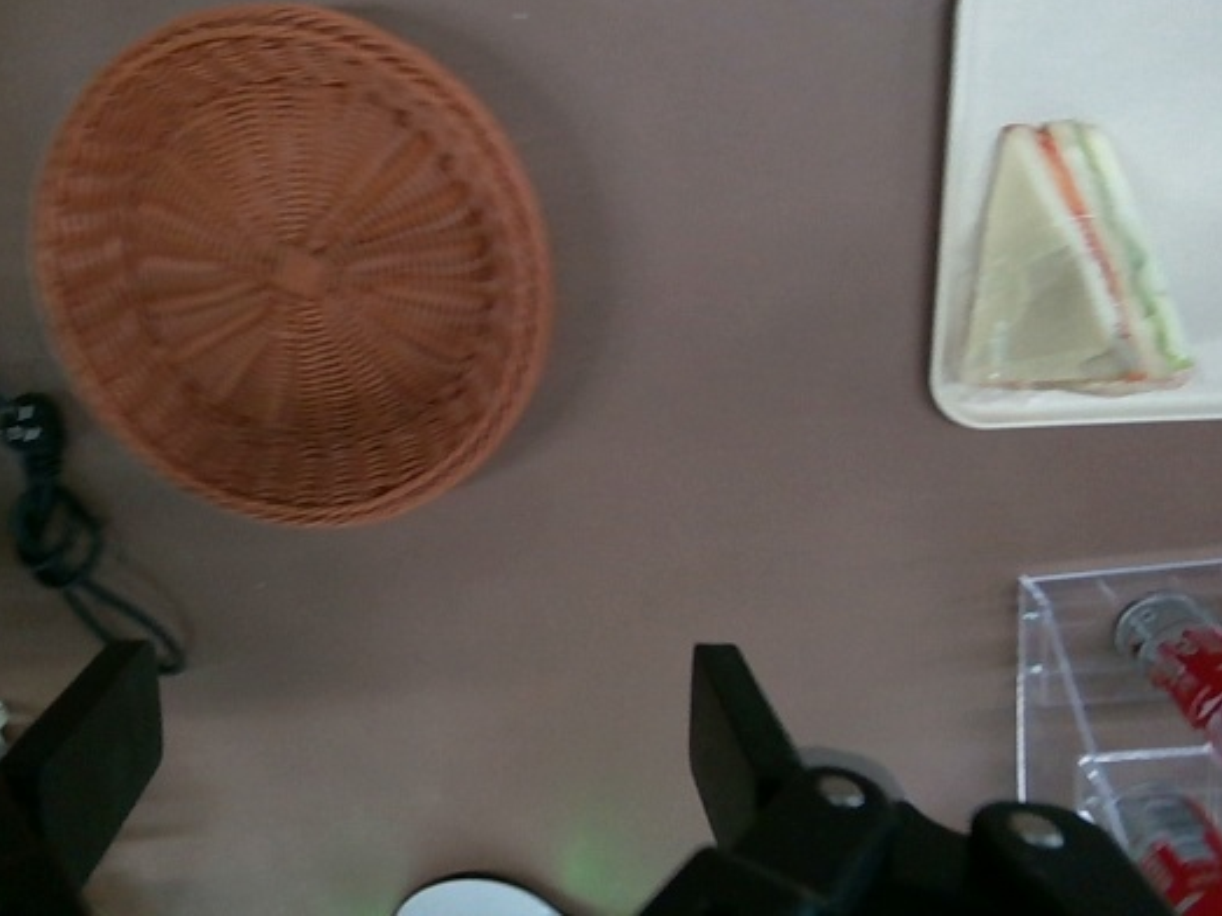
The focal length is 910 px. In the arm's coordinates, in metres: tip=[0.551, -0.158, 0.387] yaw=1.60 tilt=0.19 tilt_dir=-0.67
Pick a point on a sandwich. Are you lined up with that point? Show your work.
Sandwich: pixel (1071, 307)
Going straight down, the gripper lands at: (547, 276)
Error right in the picture ≈ 0.255 m
Error up in the picture ≈ -0.008 m
Picture right, in the arm's axes = (cos(yaw), sin(yaw)) = (cos(1.60), sin(1.60)) = (-0.029, 1.000)
Picture up, in the arm's axes = (-sin(yaw), cos(yaw)) = (-1.000, -0.029)
Move = error right · picture right + error up · picture up = 0.255 · (-0.029, 1.000) + (-0.008) · (-1.000, -0.029) = (0.001, 0.255) m
New position = tip + move = (0.551, -0.158) + (0.001, 0.255) = (0.552, 0.097) m
Distance to move = √(0.001² + 0.255²) = 0.255 m
Lined up (within 0.02 m)? 0.255 ≥ 0.02, so no
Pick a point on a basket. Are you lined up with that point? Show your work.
Basket: pixel (293, 255)
Going straight down, the gripper lands at: (547, 276)
Error right in the picture ≈ -0.151 m
Error up in the picture ≈ 0.002 m
Picture right, in the arm's axes = (cos(yaw), sin(yaw)) = (cos(1.60), sin(1.60)) = (-0.029, 1.000)
Picture up, in the arm's axes = (-sin(yaw), cos(yaw)) = (-1.000, -0.029)
Move = error right · picture right + error up · picture up = -0.151 · (-0.029, 1.000) + 0.002 · (-1.000, -0.029) = (0.002, -0.151) m
New position = tip + move = (0.551, -0.158) + (0.002, -0.151) = (0.553, -0.309) m
Distance to move = √(0.002² + (-0.151)²) = 0.151 m
Lined up (within 0.02 m)? 0.151 ≥ 0.02, so no
